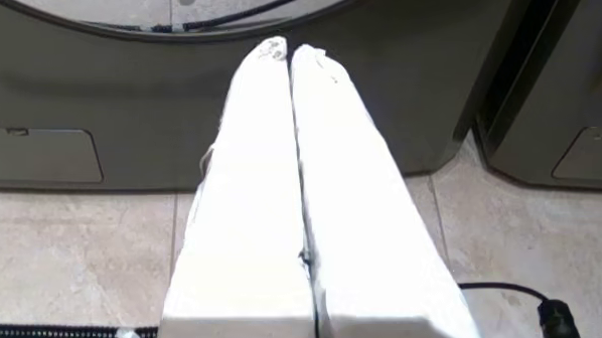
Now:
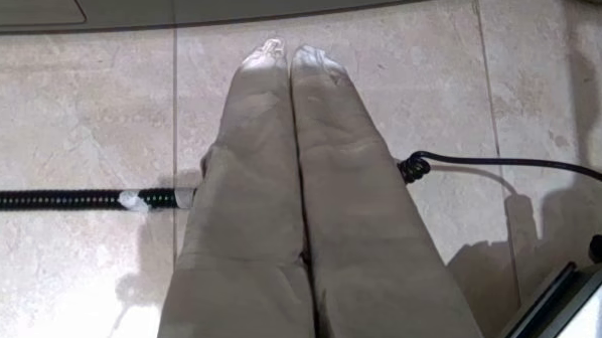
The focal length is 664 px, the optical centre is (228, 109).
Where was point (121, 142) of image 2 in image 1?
[122, 287]
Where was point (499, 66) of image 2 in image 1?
[454, 235]
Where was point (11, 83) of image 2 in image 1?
[30, 233]
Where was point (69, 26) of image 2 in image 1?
[87, 185]
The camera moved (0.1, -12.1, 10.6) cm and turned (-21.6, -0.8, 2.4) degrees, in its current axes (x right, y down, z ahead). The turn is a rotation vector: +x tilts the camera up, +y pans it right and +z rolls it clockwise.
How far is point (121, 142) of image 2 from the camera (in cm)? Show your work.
Same point in image 1: (122, 287)
Lens distortion: small
Without the rotation = (122, 287) rotated by (21.6, 0.8, -2.4) degrees = (137, 36)
Disparity in y = 36 - 142 = -106 px
Pixels from centre = 36 - 109 = -73 px
Depth = (focal length * move down - pixels from centre * move ahead) / disparity = (664 * (-12.1) - (-73) * 10.6) / (-106) = (-8034.4 - (-773.8)) / (-106) = -7260.6 / (-106) = 68.5 cm
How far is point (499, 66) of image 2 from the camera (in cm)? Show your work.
Same point in image 1: (454, 235)
Lens distortion: small
Without the rotation = (454, 235) rotated by (21.6, 0.8, -2.4) degrees = (465, -28)
Disparity in y = -28 - 66 = -94 px
Pixels from centre = -28 - 109 = -137 px
Depth = (focal length * move down - pixels from centre * move ahead) / disparity = (664 * (-12.1) - (-137) * 10.6) / (-94) = (-8034.4 - (-1452.2)) / (-94) = -6582.2 / (-94) = 70.0 cm
